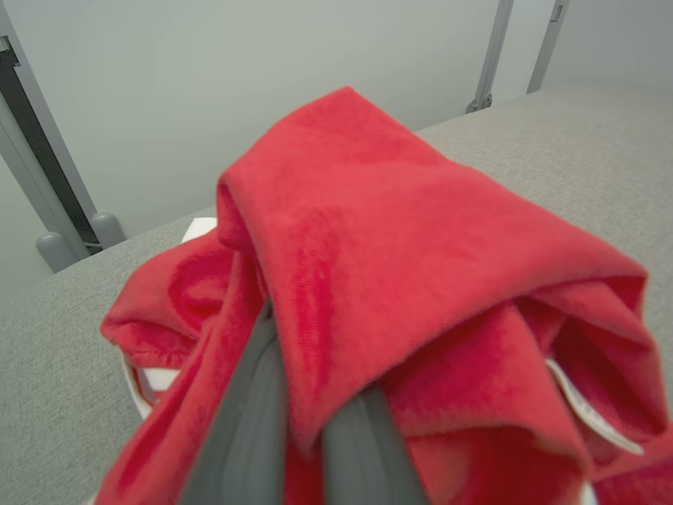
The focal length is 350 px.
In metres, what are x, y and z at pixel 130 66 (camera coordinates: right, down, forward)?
(-0.280, -0.254, 0.434)

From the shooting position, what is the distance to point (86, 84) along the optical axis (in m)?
0.412

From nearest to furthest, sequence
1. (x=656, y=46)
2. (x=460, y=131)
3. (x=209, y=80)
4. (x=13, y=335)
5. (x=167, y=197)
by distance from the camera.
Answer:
(x=13, y=335)
(x=460, y=131)
(x=209, y=80)
(x=167, y=197)
(x=656, y=46)

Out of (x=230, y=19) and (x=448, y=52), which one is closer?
(x=230, y=19)

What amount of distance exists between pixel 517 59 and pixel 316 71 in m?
0.552

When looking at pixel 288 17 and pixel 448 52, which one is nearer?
pixel 288 17

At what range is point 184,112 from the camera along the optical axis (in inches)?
20.25

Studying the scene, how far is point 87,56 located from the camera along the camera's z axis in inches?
15.64

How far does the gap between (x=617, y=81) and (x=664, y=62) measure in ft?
0.277

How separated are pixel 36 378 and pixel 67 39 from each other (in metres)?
0.409

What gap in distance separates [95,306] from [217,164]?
414mm

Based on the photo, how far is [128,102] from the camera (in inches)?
17.98

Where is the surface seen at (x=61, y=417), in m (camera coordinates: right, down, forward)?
(-0.155, 0.094, 0.176)

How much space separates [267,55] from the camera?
553 mm

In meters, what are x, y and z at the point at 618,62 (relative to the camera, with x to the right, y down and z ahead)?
(0.572, -0.384, 0.707)

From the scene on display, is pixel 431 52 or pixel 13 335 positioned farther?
pixel 431 52

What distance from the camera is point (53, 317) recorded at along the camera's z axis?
0.236 meters

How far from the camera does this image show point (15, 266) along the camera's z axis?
46.0cm

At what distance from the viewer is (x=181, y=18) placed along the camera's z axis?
0.444 metres

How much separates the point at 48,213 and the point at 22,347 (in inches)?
13.44

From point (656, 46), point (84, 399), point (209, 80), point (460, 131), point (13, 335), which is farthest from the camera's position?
point (656, 46)

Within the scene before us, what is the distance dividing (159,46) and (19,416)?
46.9cm

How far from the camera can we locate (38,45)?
0.360 meters
